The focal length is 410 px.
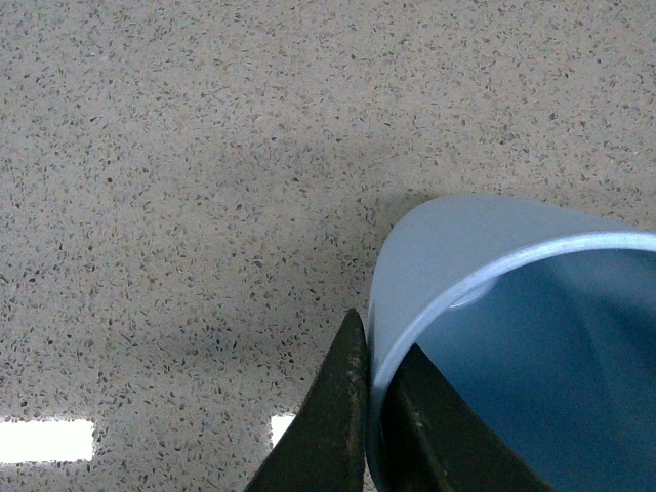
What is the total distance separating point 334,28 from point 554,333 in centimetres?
17.5

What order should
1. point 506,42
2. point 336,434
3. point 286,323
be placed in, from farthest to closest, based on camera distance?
point 506,42 > point 286,323 > point 336,434

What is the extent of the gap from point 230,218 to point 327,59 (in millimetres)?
94

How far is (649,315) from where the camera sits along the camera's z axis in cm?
10.5

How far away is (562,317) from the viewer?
132 mm

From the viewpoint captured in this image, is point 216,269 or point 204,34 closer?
point 216,269

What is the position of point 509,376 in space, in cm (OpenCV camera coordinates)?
(6.1, 4.1, 13.6)

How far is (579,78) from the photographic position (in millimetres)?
198

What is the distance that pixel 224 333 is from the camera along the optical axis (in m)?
0.182

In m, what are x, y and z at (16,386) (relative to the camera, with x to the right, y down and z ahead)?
(-0.139, 0.060, 0.181)

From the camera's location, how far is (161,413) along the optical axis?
177 mm

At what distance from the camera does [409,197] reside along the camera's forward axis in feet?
0.624

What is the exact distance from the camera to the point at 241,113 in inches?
7.91

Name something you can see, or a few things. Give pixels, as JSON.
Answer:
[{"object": "cup", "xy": [513, 339]}]

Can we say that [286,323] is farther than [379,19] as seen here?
No

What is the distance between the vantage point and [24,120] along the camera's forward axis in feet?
0.673

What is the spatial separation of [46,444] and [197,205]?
123 mm

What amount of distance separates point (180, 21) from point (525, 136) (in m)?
0.184
